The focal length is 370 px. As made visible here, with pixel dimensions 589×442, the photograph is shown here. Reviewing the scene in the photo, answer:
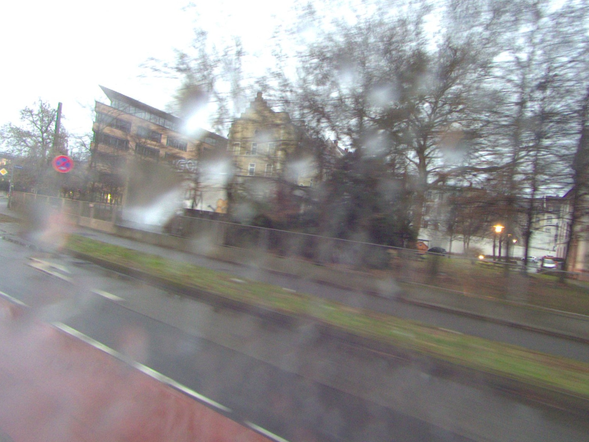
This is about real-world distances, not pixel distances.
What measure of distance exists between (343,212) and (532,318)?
551 inches

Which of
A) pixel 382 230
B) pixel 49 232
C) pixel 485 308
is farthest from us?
pixel 382 230

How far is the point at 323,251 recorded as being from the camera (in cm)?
1232

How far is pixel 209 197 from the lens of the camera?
108 ft

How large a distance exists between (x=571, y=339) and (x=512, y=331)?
106 centimetres

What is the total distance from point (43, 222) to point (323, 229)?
33.1ft

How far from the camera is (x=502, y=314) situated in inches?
303

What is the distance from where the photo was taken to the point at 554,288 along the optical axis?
19696mm

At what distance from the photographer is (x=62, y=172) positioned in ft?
44.6

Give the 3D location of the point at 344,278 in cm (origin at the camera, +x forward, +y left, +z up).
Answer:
(1002, -138, -154)

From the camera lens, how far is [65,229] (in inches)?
542

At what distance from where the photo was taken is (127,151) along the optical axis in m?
17.2

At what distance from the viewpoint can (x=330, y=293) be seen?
9.03 metres

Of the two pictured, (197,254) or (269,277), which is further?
(197,254)

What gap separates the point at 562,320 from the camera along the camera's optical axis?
23.2 ft

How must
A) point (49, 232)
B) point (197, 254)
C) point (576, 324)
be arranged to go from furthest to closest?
point (49, 232)
point (197, 254)
point (576, 324)

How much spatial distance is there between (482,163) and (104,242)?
1384 cm

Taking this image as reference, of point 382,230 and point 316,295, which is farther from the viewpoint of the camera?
point 382,230

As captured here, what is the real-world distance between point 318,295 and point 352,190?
9528mm

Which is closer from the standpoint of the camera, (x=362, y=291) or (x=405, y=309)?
(x=405, y=309)

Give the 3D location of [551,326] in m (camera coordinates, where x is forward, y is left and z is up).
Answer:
(7.17, -5.20, -2.06)

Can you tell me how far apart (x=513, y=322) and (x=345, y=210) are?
10875 mm

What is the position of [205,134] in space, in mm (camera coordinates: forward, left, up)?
(16293, 3873, 3634)
